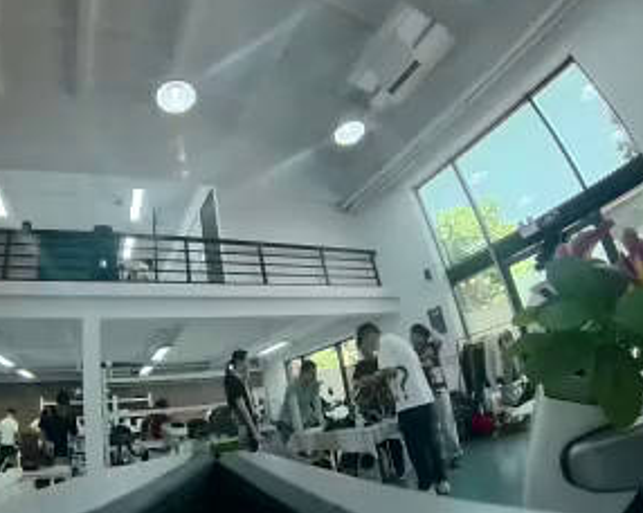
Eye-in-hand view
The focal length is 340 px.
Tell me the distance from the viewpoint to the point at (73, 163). approx. 174.4 in
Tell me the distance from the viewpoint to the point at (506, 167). approx. 215.8 in
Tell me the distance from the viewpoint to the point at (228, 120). approx. 200.1 in
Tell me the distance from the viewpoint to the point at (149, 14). approx. 139.1 in
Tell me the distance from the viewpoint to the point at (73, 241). approx. 155.0 in
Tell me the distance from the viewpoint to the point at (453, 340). approx. 214.7 in
